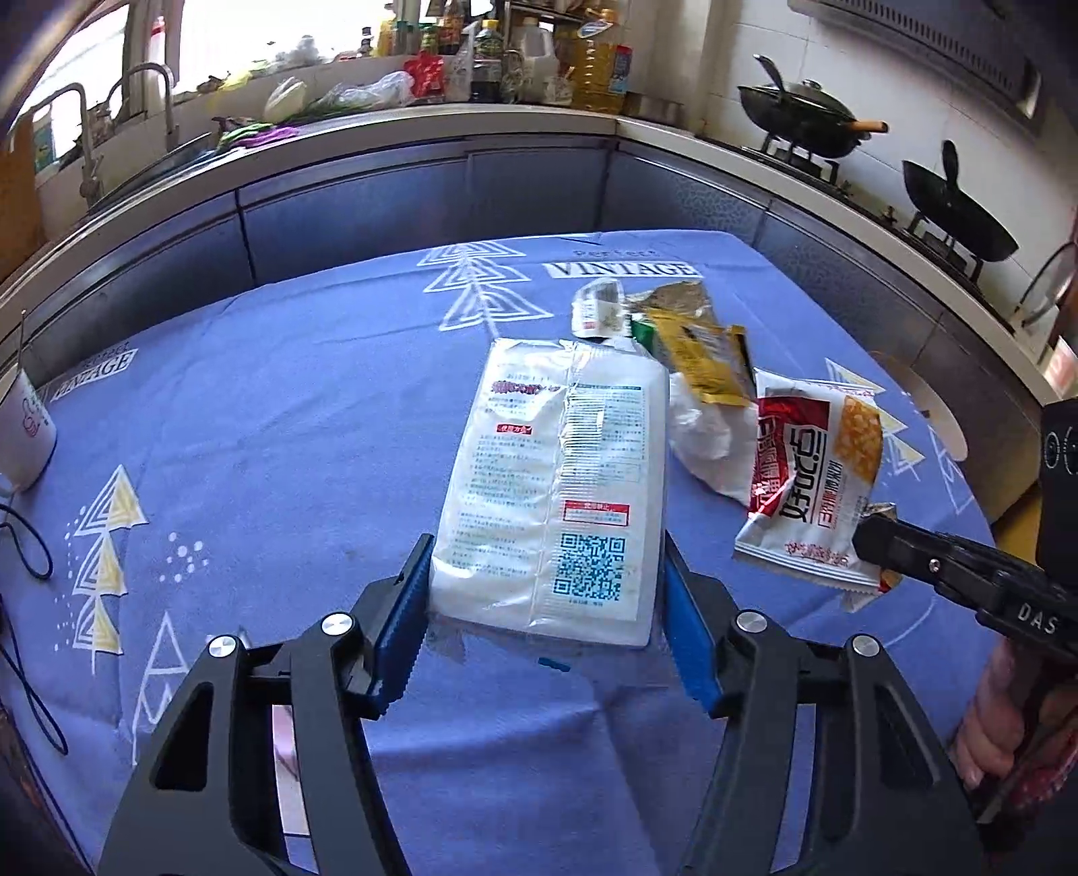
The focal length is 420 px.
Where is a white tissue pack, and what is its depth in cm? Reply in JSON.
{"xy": [548, 542], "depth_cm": 10.0}
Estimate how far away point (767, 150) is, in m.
0.699
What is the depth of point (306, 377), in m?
0.250
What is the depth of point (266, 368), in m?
0.252
